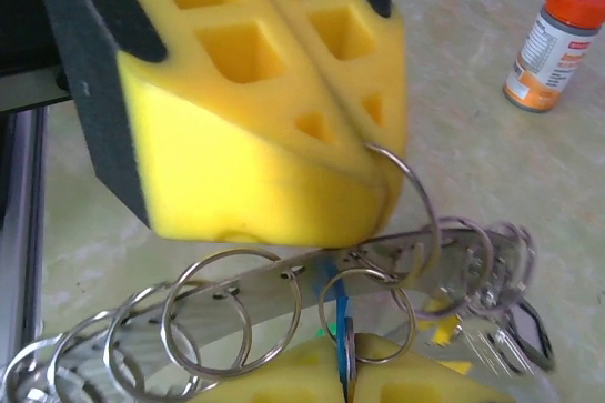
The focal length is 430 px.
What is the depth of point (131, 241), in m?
0.272
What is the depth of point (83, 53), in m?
0.064
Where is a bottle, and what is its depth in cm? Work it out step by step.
Location: (573, 14)
Endpoints: (532, 30), (581, 59)
Apparent size = √((581 − 532)² + (59 − 30)²) = 57 px
Physical size ≈ 5.0 cm
Distance from the camera = focal length × physical size ÷ apparent size = 430 × 5.0 ÷ 57 = 37.7 cm
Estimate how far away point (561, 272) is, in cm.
30.0
